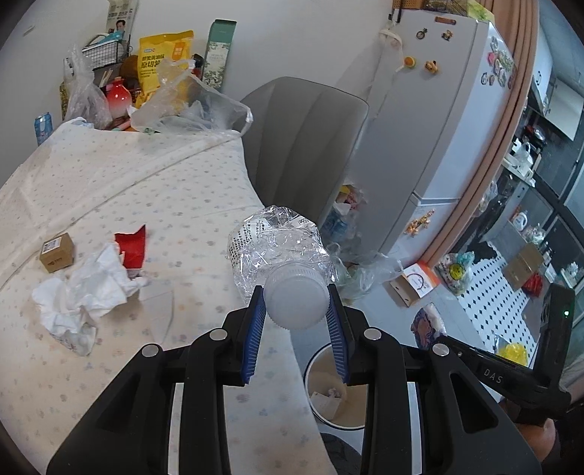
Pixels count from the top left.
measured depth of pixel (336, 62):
84.0cm
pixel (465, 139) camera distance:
68.2cm
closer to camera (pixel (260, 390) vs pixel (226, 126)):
pixel (260, 390)
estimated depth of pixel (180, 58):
49.3cm
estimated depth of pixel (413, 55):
65.5cm
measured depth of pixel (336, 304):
10.1cm
